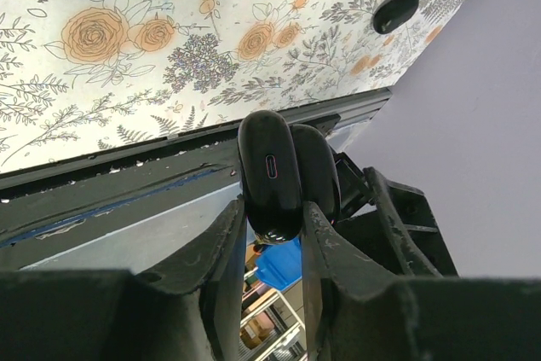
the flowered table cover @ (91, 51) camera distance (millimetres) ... 227
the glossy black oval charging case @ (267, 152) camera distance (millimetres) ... 149
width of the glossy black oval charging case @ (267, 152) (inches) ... 0.9
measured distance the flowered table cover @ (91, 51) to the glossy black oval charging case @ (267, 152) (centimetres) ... 15.1
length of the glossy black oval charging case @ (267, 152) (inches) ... 2.2
